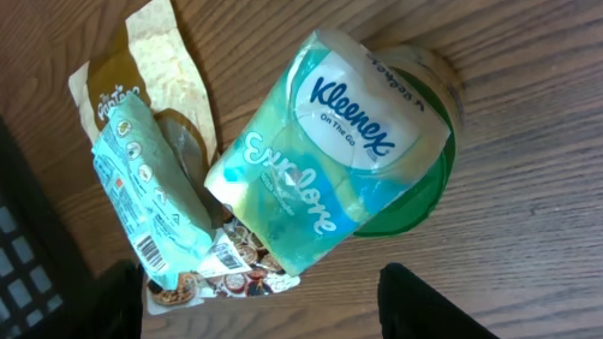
Q1. Along the viewing direction, how far away is the green container? Roughly is fine. Use a full sentence.
A1. The depth at the green container is 16cm.

Q2. Tell me the width of the Kleenex pack @ (339,144) in the real world. Roughly is fine. Use a full sentence.
A2. The width of the Kleenex pack @ (339,144) is 5cm.

Q3. Determine the length of the Kleenex pack @ (339,144). Roughly is fine. Use a full sentence.
A3. The maximum extent of the Kleenex pack @ (339,144) is roughly 7cm.

Q4. Please report the distance between the lens and the Kleenex pack @ (339,144). Roughly is fine. Use a full sentence.
A4. The estimated depth of the Kleenex pack @ (339,144) from the camera is 12cm.

